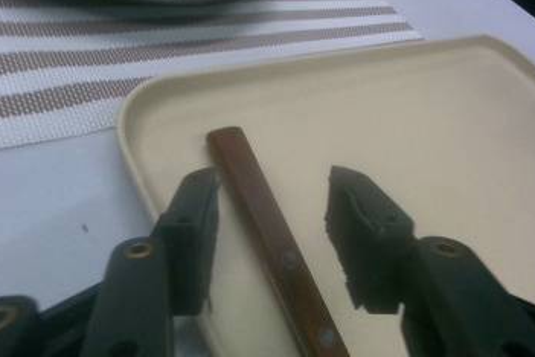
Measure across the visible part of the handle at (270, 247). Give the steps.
Real span ≈ 1.5 cm
Edge pixels: (257, 254), (293, 237)
Apparent span = √((293 - 257)² + (254 - 237)²) = 40 px
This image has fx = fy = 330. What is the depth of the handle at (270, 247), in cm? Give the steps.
Distance = focal length · real span / apparent span = 330 · 1.5 / 40 = 12.4 cm
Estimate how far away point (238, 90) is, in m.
0.17
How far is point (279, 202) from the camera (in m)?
0.14
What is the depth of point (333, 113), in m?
0.19
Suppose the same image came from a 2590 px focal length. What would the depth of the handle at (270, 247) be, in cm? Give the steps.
Distance = focal length · real span / apparent span = 2590 · 1.5 / 40 = 97.1 cm
